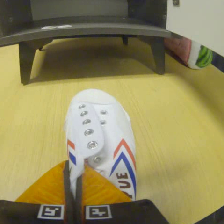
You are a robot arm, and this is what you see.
[request] Q: distance between the spot at pixel x=0, y=40 and the dark shoe cabinet at x=81, y=0 in inches? Just the number.
[reply] 14.9
[request] Of the two, the spot at pixel x=44, y=92 and the dark shoe cabinet at x=81, y=0, which is closest to the camera?
[reply] spot at pixel x=44, y=92
[request] Let me know the depth of the spot at pixel x=0, y=40. (Unit: inches) Just the number.
[reply] 7.5
[request] Tell me the distance from the viewpoint to the spot at pixel x=61, y=169. (Unit: inches) Just the number.
[reply] 5.1
[request] is the spot at pixel x=76, y=40 further away than 50 inches from cam
[reply] No.
[request] What's the distance from my viewpoint to the spot at pixel x=27, y=79 in inches? Just the number.
[reply] 11.8
